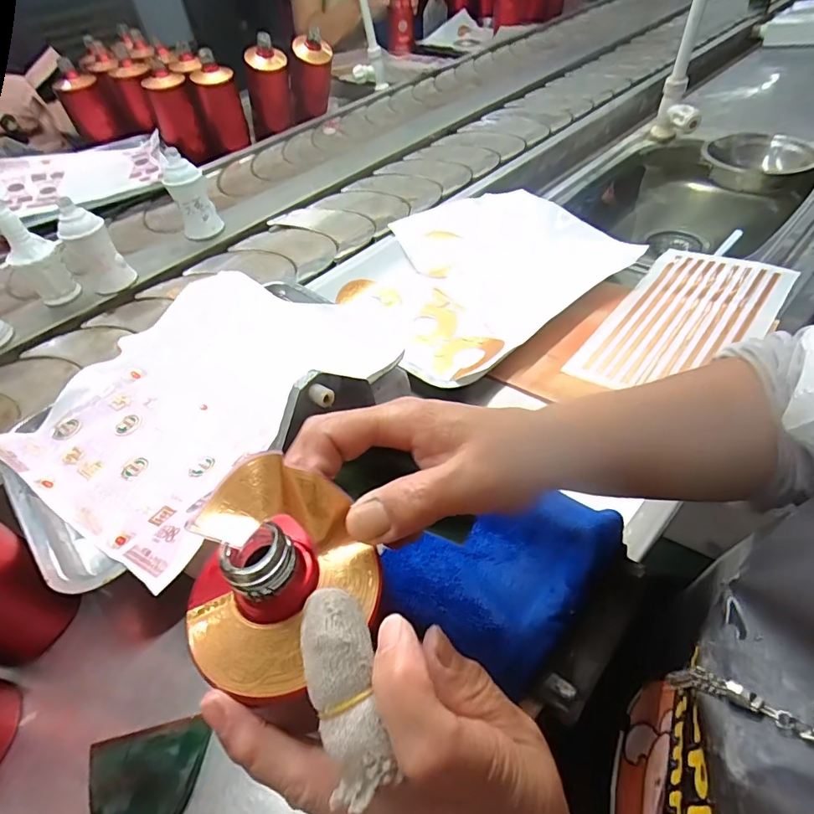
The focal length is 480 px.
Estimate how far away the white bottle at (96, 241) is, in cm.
65.3
